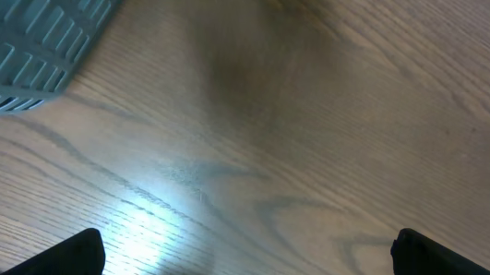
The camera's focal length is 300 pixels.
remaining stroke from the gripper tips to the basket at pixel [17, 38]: 112 millimetres.
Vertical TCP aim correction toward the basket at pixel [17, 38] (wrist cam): Up.
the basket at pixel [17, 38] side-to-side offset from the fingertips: 134 millimetres to the left.
